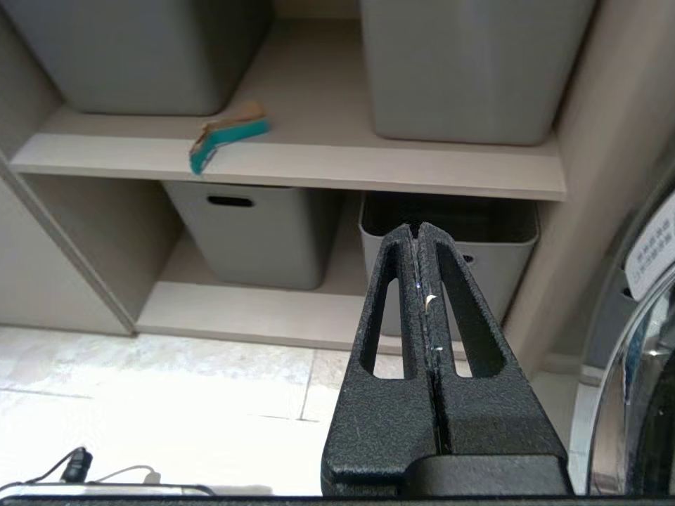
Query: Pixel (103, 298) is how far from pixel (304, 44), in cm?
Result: Estimated: 57.6 cm.
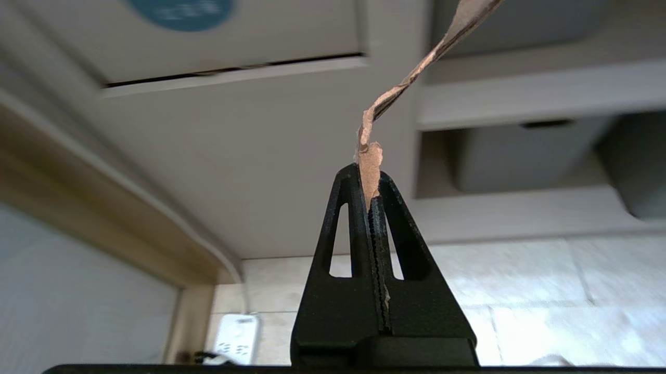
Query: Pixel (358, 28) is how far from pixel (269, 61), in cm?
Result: Estimated: 9.9 cm.
